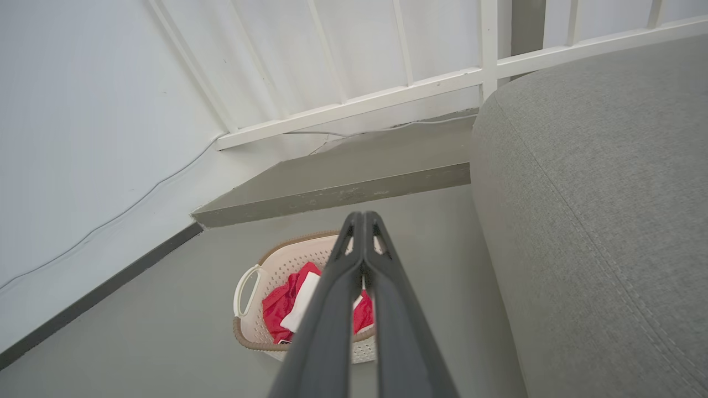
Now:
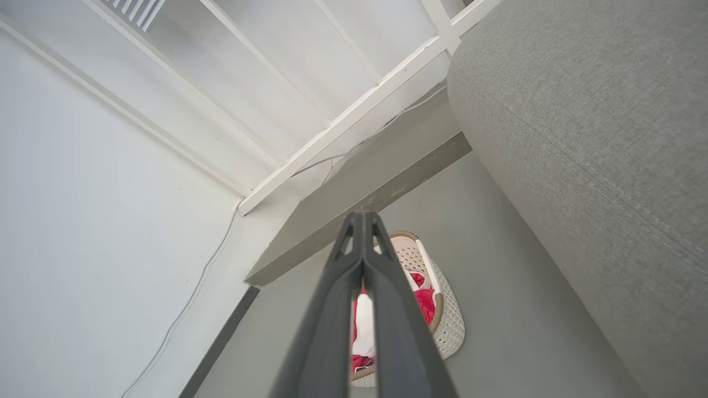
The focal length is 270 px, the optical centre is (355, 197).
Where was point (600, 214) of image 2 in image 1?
[591, 282]
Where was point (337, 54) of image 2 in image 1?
[380, 39]
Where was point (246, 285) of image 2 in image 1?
[192, 220]
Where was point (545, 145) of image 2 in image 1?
[559, 204]
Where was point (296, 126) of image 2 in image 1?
[309, 88]
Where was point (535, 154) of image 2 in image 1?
[546, 209]
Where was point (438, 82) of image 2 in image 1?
[457, 110]
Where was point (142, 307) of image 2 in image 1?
[73, 196]
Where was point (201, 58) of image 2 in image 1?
out of view
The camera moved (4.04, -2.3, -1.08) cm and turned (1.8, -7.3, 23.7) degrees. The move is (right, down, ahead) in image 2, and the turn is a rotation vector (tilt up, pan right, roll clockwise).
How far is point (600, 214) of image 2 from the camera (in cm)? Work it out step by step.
In image 1: (591, 282)
Lens distortion: small
Corrected for the turn = (591, 282) rotated by (-1.8, 7.3, -23.7) degrees = (680, 179)
Disparity in x = 680 - 600 = 80 px
Pixels from centre = 680 - 355 = 325 px
Depth = (focal length * move right - pixels from centre * move ahead) / disparity = (270 * 4.04 - 325 * (-1.08)) / 80 = (1090.8 - (-351)) / 80 = 1441.8 / 80 = 18.0 cm
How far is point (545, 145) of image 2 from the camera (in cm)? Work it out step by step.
In image 1: (559, 204)
Lens distortion: small
Corrected for the turn = (559, 204) rotated by (-1.8, 7.3, -23.7) degrees = (602, 114)
Disparity in x = 602 - 545 = 57 px
Pixels from centre = 602 - 355 = 247 px
Depth = (focal length * move right - pixels from centre * move ahead) / disparity = (270 * 4.04 - 247 * (-1.08)) / 57 = (1090.8 - (-266.76)) / 57 = 1357.56 / 57 = 23.8 cm
